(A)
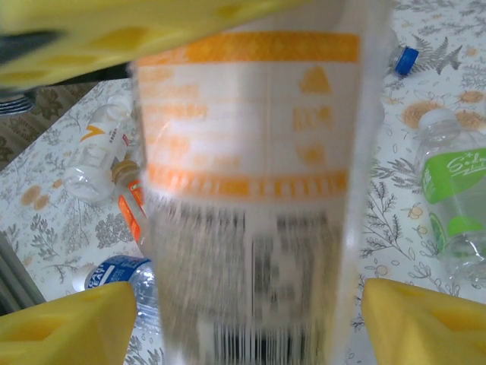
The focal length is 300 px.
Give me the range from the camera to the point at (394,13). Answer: 46.3 cm
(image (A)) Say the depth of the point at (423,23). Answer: 43.2 cm
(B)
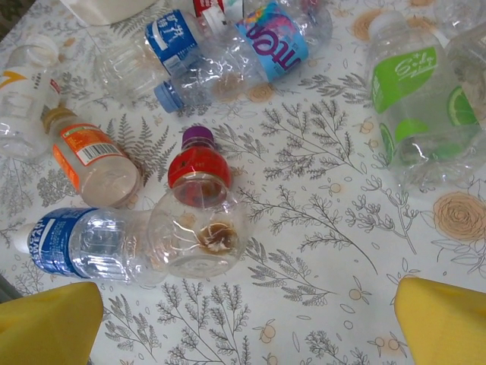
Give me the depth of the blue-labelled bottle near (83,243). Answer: 24.4 cm
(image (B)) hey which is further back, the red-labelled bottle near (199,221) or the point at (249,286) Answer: The point at (249,286)
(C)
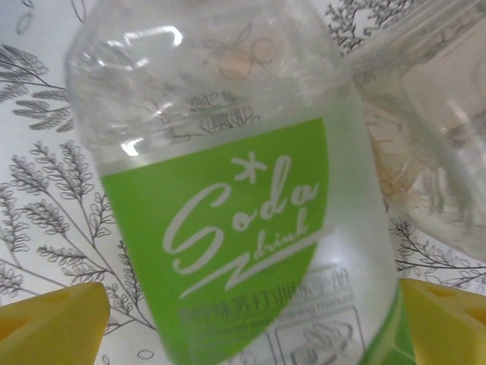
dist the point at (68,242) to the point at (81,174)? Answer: 2.7 cm
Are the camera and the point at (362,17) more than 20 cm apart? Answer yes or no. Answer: No
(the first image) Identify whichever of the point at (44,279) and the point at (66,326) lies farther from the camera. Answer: The point at (44,279)
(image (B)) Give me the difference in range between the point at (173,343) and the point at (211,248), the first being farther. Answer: 4.1 cm
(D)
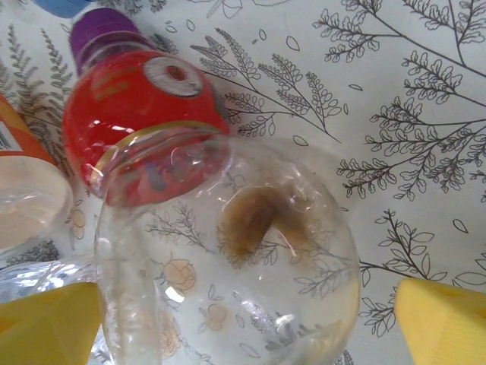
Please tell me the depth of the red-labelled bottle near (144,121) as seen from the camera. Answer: 9.5 cm
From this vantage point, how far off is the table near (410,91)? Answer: 9.9 cm
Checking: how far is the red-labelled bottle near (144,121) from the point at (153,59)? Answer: 2.5 cm
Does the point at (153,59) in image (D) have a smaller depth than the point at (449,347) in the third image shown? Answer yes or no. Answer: No
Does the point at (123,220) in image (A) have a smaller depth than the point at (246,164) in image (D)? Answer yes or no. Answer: No
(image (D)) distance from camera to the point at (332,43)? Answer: 10.7 cm
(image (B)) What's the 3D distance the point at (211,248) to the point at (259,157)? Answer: 11.9 cm
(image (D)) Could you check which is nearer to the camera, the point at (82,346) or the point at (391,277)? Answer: The point at (82,346)
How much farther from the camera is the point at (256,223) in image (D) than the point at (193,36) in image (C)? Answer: 2.6 cm
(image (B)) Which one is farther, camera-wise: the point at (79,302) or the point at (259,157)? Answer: The point at (259,157)
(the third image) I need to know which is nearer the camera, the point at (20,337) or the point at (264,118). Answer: The point at (20,337)
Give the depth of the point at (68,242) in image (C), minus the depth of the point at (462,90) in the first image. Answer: -23.6 cm
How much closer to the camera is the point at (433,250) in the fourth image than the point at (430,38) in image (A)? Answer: 30.9 cm
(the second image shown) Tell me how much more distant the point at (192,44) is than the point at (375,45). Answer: 6.8 cm
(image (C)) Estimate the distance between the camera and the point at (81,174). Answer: 10.6 cm
